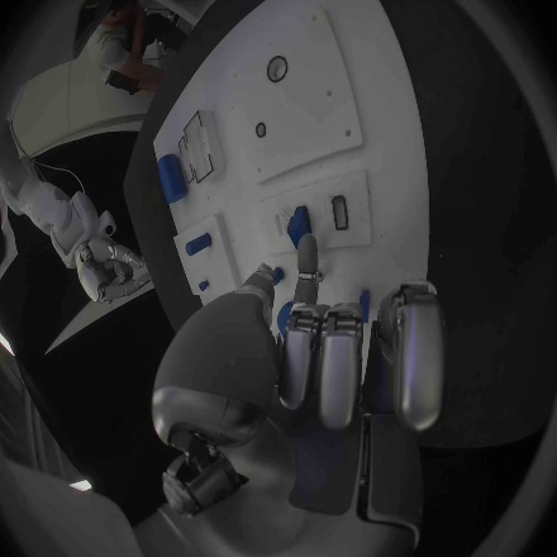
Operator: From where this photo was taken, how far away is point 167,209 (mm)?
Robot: 322 mm
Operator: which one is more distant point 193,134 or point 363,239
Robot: Point 193,134
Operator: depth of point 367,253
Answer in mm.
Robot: 147 mm
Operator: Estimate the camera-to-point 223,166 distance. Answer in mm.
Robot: 191 mm
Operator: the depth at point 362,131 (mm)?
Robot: 112 mm
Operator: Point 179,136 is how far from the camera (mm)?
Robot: 213 mm
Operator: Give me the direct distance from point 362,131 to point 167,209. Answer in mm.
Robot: 375 mm
